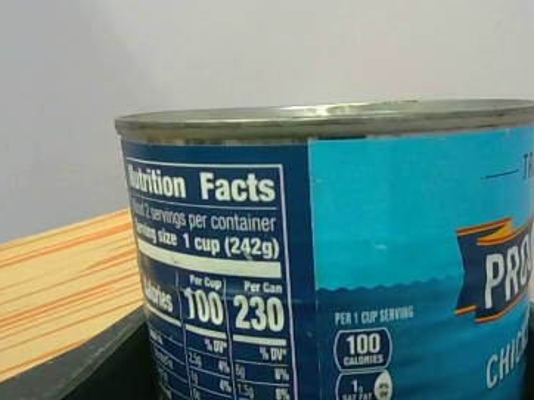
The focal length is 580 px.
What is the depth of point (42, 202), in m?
0.629
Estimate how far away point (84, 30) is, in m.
0.465
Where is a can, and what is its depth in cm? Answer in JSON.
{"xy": [337, 253], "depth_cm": 8.3}
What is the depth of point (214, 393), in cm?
9.5
